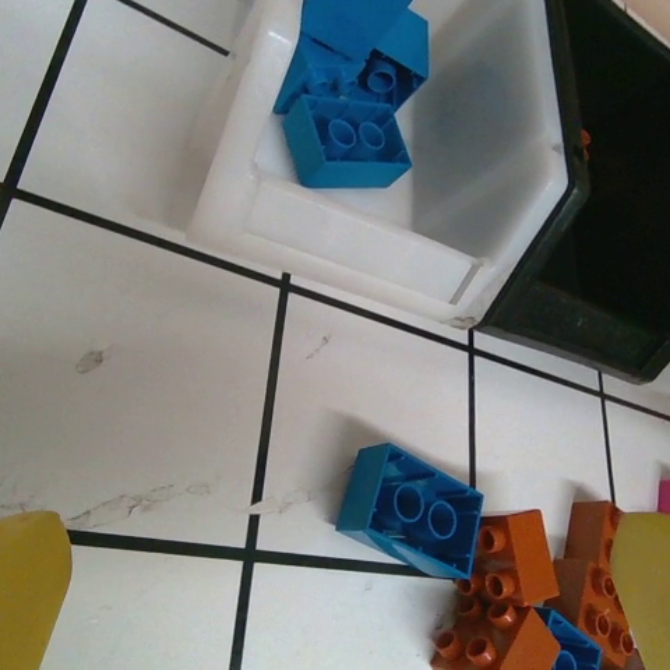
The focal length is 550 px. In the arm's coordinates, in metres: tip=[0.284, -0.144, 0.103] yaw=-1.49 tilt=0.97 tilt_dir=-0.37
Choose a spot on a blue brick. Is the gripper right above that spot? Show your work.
Blue brick: at (411, 510)
Spot straight below the gripper: (168, 545)
Error right in the picture ~ 0.079 m
Error up in the picture ~ 0.013 m
Picture right, in the arm's axes = (cos(yaw), sin(yaw)) = (cos(-1.49), sin(-1.49)) = (0.081, -0.997)
Picture up, in the arm's axes = (-sin(yaw), cos(yaw)) = (0.997, 0.081)
Move = error right * picture right + error up * picture up = 0.079 * (0.081, -0.997) + 0.013 * (0.997, 0.081) = (0.019, -0.078) m
Target = tip + move = (0.284, -0.144) + (0.019, -0.078) = (0.303, -0.222) m
Distance to move = sqrt(0.019**2 + (-0.078)**2) = 0.080 m
Lined up (within 0.02 m)? 0.080 >= 0.02, so no
